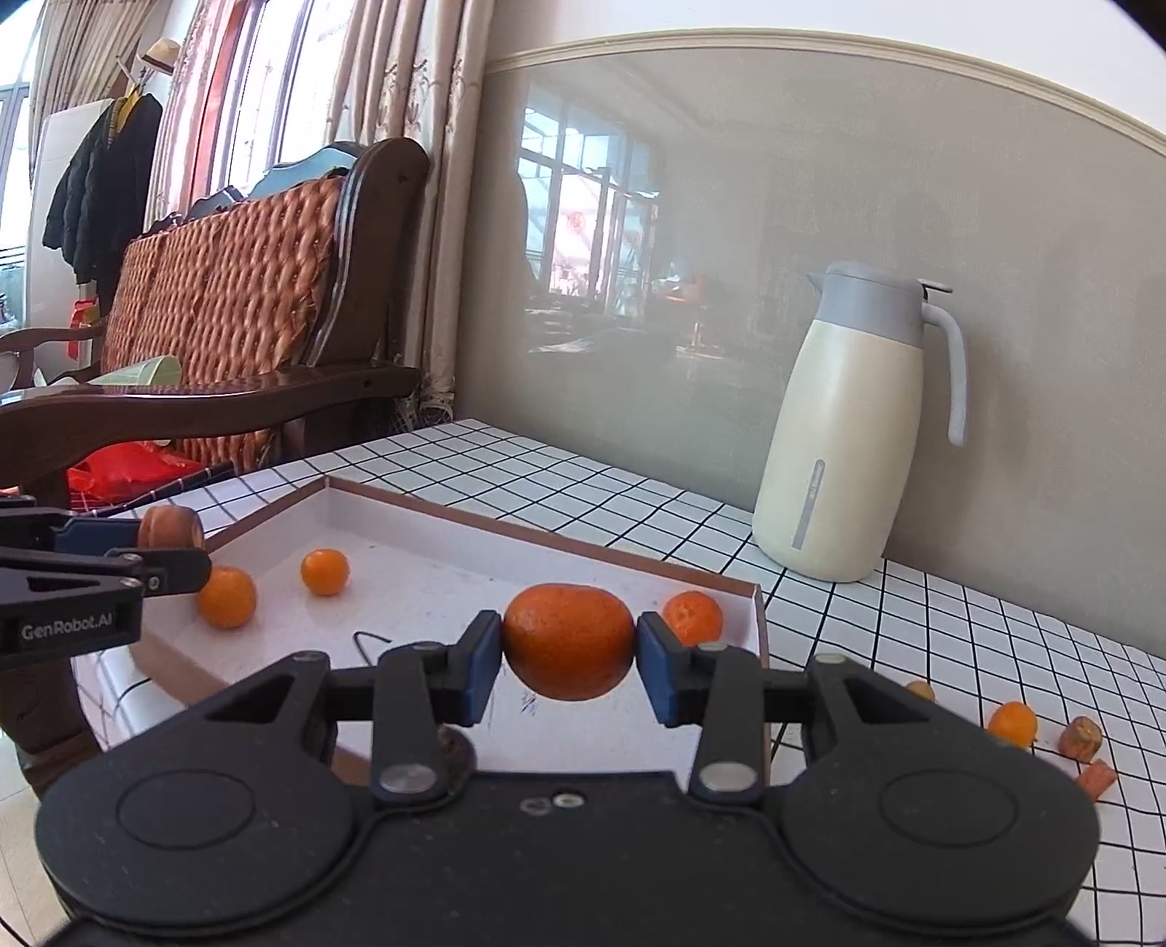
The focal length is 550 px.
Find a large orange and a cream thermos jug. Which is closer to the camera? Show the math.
Large orange: pixel (569, 642), depth ~ 12.9 cm
Cream thermos jug: pixel (849, 436), depth ~ 39.4 cm
Depths: 12.9 < 39.4
Answer: large orange
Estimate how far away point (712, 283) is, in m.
0.561
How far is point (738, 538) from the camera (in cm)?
50.0
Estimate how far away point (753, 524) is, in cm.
53.2
